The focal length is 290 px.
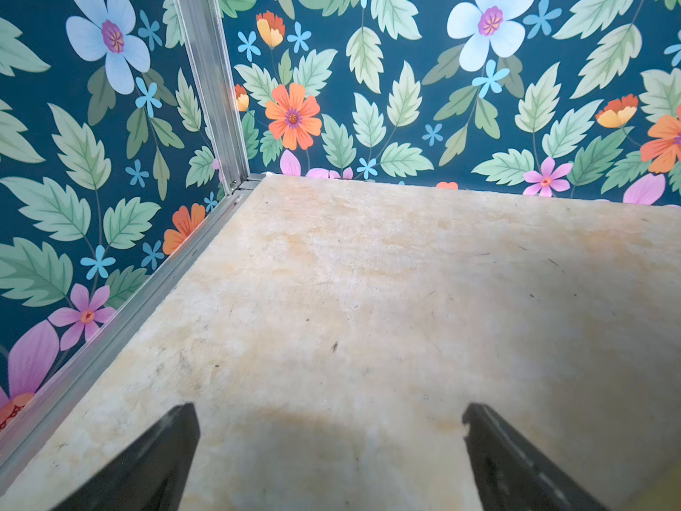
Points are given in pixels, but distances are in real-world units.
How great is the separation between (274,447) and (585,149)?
487mm

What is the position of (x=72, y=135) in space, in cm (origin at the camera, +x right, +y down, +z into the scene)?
(-23.8, -10.0, 24.7)

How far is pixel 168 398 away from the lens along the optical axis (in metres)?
0.20

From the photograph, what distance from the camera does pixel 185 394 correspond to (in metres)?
0.20

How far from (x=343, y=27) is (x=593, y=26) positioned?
0.28 meters

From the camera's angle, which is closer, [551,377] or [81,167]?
[551,377]

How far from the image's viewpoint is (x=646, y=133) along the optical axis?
1.186 feet

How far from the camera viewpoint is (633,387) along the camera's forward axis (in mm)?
202

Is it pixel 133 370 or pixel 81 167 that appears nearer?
pixel 133 370

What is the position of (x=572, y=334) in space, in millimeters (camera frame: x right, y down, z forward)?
(190, 61, 236)

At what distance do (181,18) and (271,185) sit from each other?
8.50 inches

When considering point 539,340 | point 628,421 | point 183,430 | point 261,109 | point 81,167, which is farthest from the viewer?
point 261,109

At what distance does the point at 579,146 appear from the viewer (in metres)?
0.38

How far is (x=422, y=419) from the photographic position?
186mm

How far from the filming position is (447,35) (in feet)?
1.11

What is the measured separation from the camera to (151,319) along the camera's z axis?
0.25 meters

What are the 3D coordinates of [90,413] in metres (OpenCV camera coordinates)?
(-0.173, 0.102, 0.191)

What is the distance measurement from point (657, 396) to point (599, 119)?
1.038 feet

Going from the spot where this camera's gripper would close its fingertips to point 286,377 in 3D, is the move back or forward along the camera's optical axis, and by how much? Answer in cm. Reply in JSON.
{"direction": "forward", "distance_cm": 11.3}

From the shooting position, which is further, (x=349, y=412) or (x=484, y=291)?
(x=484, y=291)

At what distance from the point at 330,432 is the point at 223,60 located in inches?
16.92

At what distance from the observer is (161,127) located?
0.34 metres

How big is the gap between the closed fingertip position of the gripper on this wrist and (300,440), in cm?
10.2

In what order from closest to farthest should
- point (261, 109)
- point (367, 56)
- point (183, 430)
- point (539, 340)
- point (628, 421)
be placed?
point (183, 430) < point (628, 421) < point (539, 340) < point (367, 56) < point (261, 109)

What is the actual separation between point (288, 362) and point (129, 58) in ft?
1.08

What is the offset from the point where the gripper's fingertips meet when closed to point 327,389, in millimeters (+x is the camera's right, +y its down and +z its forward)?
(-8, 38, 106)

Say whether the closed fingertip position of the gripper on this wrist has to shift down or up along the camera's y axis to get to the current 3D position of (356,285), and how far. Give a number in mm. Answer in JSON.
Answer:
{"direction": "up", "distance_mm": 24}
